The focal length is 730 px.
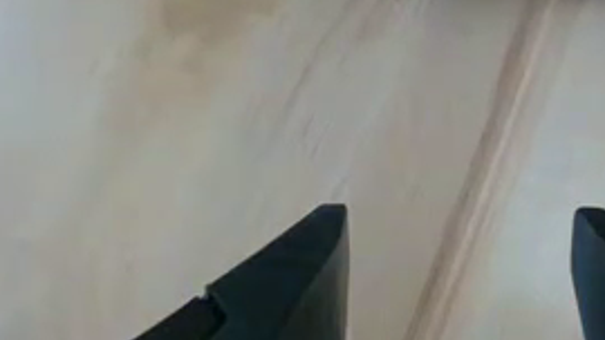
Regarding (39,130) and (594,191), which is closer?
(594,191)

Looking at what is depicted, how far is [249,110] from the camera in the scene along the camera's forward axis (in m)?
0.22

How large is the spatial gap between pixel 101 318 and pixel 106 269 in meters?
0.01

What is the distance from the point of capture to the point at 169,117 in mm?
227

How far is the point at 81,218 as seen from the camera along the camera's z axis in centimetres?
22.7

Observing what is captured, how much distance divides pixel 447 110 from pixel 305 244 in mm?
129

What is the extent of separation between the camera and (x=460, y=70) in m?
0.21

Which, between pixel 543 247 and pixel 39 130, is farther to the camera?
pixel 39 130

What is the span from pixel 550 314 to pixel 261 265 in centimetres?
13.6

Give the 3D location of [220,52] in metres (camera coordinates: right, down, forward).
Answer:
(-0.024, -0.037, 0.227)

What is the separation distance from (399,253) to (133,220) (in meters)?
0.08

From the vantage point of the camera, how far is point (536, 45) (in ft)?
0.69

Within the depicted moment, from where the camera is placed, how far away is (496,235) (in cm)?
20.3

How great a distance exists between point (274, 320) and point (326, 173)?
5.70 inches

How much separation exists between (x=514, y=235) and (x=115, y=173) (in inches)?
4.70

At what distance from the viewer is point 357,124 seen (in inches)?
8.49

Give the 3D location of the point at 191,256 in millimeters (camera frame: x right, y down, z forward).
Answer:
(-31, 25, 219)

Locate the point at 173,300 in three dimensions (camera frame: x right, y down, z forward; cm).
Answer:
(-3.6, 3.7, 21.8)

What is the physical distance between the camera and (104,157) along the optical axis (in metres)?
0.23

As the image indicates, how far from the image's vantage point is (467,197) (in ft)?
0.68
